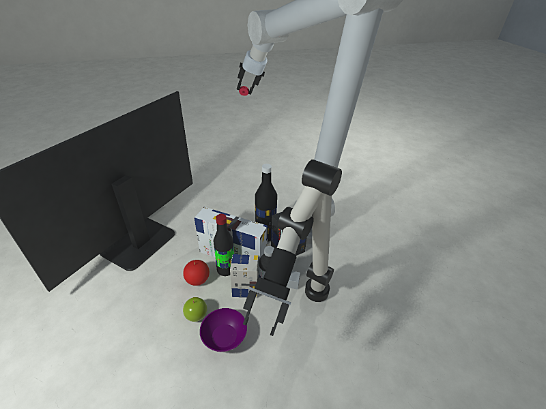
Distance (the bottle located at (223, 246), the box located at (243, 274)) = 0.108 meters.
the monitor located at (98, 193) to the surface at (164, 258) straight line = 0.309 meters.
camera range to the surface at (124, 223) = 1.093 meters.
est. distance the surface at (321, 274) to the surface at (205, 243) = 0.411 meters.
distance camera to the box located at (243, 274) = 0.952 meters.
